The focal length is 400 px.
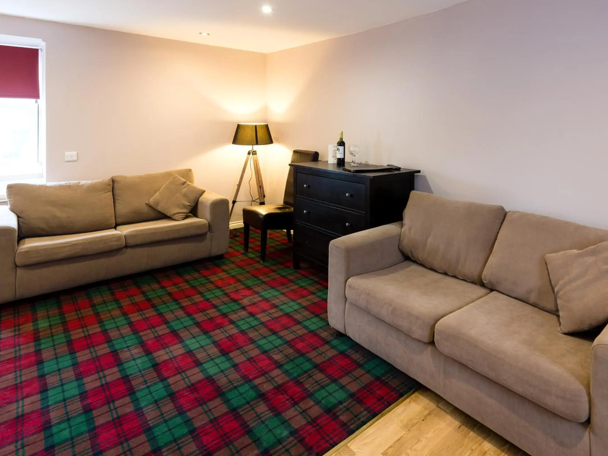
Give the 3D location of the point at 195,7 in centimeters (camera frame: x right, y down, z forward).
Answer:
(-89, -181, 328)

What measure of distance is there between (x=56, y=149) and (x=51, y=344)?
2206 mm

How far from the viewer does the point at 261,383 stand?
2320mm

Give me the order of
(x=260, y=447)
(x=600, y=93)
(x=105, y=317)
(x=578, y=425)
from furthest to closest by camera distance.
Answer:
(x=105, y=317), (x=600, y=93), (x=260, y=447), (x=578, y=425)

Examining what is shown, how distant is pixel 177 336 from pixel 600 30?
335 cm

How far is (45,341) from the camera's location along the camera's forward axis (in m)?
2.77

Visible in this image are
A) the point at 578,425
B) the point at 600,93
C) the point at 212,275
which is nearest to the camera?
the point at 578,425

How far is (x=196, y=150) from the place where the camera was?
5004 mm

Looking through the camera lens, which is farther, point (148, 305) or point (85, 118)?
point (85, 118)

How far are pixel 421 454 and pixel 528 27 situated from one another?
8.92ft

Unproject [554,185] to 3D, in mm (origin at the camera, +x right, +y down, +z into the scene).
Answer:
(1693, -288, 2643)

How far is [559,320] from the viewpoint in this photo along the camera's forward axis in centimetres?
204

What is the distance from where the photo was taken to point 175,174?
4.45 m

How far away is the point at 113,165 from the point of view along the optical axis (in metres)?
4.43

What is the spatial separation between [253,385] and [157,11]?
3.11 m

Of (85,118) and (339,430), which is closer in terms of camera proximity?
(339,430)

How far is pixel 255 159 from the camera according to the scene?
5238 mm

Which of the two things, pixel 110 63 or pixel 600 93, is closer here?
pixel 600 93

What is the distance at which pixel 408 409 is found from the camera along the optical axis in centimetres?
210

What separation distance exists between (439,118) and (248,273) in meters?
2.29

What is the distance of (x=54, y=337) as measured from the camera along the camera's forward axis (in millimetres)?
2827

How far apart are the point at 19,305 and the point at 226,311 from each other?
1.71 metres

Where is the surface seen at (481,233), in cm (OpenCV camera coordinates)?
(117, 4, 259)
